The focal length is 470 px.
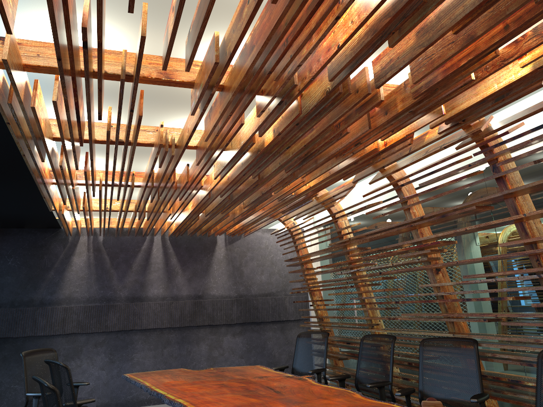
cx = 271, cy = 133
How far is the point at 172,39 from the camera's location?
2404 mm

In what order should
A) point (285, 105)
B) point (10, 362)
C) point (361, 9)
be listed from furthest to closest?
point (10, 362) > point (285, 105) > point (361, 9)

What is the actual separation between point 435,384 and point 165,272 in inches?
224

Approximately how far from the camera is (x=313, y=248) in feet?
32.1

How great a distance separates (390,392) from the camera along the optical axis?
4.77 m

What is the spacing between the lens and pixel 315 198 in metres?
6.72

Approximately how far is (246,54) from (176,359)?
287 inches

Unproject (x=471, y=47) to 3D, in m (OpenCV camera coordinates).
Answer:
(1.18, -0.51, 2.76)

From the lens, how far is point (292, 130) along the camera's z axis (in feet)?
12.7

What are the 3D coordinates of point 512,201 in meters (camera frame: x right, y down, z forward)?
(2.01, 0.56, 3.87)

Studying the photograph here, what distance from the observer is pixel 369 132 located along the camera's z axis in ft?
12.9

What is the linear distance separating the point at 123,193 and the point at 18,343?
423 centimetres

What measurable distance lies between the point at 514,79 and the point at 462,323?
294 centimetres

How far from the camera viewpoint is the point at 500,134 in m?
3.63

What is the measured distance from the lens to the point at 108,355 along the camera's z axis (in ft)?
26.2

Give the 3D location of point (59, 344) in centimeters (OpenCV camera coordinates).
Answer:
(-357, 354, 781)

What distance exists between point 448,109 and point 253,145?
1768mm

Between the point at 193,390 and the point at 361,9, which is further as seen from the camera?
the point at 193,390

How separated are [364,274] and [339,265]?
73 centimetres

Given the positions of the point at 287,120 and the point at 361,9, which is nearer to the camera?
the point at 361,9

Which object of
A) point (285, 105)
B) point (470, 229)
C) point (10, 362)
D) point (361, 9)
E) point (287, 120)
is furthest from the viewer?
point (10, 362)

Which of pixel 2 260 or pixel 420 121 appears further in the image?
pixel 2 260

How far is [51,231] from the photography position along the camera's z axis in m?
8.36
